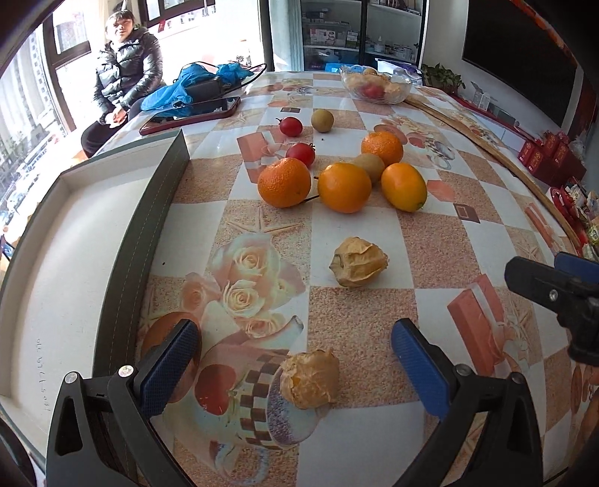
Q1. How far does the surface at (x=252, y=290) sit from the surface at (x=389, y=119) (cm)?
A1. 29.2 centimeters.

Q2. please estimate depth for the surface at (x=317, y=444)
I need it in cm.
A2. 8.0 centimeters.

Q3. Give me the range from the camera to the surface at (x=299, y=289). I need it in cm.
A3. 12.6 centimeters.

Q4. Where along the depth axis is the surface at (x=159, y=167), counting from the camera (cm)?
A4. 14.2 centimeters.

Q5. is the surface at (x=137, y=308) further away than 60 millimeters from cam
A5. Yes.

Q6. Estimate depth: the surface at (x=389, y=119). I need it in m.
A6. 0.259 meters.

